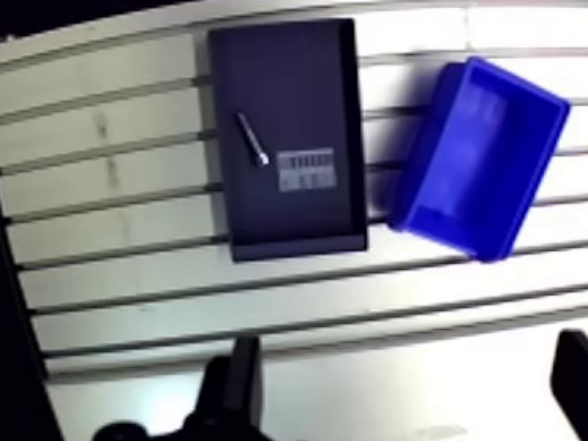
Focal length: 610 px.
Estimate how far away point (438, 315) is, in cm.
61.4
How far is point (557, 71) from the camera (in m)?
0.528
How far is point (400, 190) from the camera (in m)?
0.543
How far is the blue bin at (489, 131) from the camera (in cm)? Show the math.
Real span ≈ 11.4 cm
Edges: (417, 135), (538, 184)
Apparent span = √((538 − 417)² + (184 − 135)²) = 131 px
Distance from the camera = focal length × real span ÷ apparent span = 610 × 11.4 ÷ 131 = 53.1 cm
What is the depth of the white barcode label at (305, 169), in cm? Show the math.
Real span ≈ 5.0 cm
Edges: (279, 172), (334, 167)
Apparent span = √((334 − 279)² + (172 − 167)²) = 55 px
Distance from the camera = focal length × real span ÷ apparent span = 610 × 5.0 ÷ 55 = 55.5 cm
